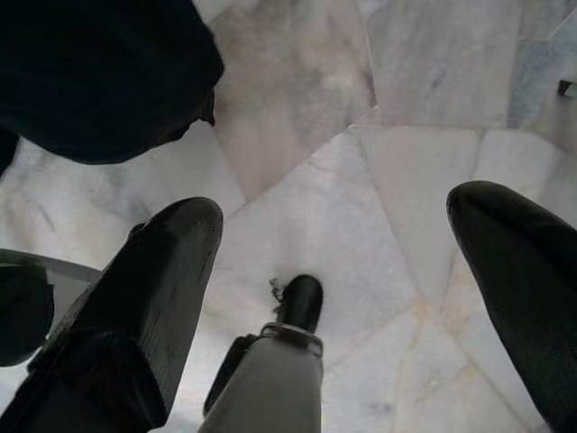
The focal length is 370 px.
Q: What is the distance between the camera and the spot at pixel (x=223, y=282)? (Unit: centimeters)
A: Roughly 65.4 centimeters
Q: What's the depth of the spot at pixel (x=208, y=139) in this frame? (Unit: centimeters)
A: Roughly 64.9 centimeters
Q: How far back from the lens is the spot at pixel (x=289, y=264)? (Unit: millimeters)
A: Roughly 651 millimeters
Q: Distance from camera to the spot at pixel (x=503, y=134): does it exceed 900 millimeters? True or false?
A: False
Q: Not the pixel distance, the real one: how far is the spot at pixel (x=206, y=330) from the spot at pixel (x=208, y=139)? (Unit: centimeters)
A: Roughly 34.3 centimeters
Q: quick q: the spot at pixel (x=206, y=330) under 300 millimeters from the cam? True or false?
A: False
